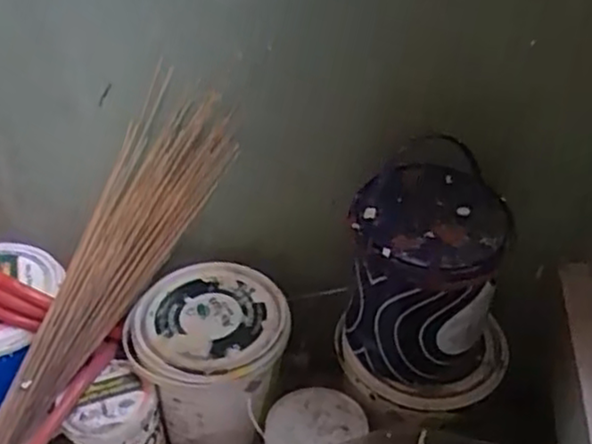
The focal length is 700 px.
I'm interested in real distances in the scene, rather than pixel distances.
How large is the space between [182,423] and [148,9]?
455mm

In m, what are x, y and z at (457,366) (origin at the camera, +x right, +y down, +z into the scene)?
(0.166, 0.149, 0.717)

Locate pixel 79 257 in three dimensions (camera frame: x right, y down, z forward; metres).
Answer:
(-0.230, 0.038, 0.745)

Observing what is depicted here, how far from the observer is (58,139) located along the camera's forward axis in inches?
32.54

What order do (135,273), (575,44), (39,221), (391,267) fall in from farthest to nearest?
(39,221) → (135,273) → (575,44) → (391,267)

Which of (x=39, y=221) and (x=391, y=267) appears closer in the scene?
(x=391, y=267)

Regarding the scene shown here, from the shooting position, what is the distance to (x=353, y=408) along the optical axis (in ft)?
2.403

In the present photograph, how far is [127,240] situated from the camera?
74.6cm

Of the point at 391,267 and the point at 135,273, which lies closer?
the point at 391,267

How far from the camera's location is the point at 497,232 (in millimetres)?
642

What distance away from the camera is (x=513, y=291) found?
2.885 ft

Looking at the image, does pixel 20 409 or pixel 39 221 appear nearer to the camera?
pixel 20 409

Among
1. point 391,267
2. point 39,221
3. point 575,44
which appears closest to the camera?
point 391,267

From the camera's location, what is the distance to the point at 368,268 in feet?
2.127

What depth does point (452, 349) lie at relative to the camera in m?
0.692

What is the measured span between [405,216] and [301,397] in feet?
0.748

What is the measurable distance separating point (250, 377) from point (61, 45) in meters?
0.412

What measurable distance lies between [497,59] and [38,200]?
0.578m

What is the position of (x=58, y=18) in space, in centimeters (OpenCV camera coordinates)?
(-25.4, -21.7, 76.1)

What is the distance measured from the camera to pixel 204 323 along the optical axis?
0.778 m

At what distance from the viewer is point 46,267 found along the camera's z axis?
2.750 ft

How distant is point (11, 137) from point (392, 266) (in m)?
0.493

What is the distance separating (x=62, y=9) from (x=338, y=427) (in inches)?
20.79
